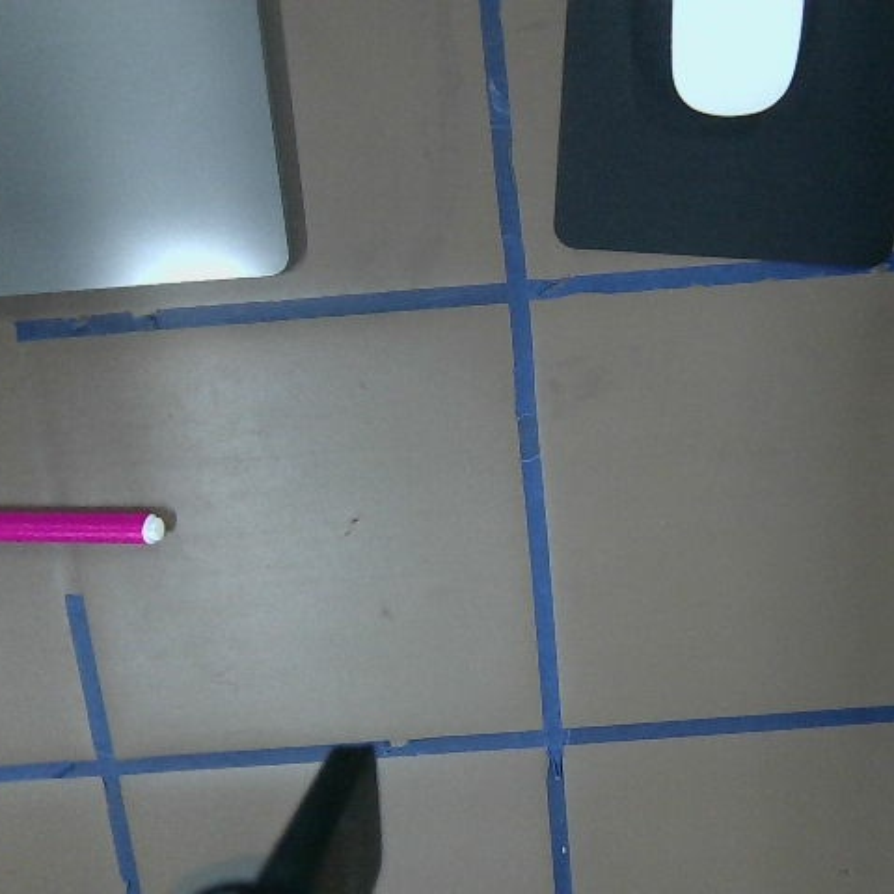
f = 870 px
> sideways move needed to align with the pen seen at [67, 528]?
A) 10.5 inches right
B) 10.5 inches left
B
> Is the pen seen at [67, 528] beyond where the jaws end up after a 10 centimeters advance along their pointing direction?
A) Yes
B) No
A
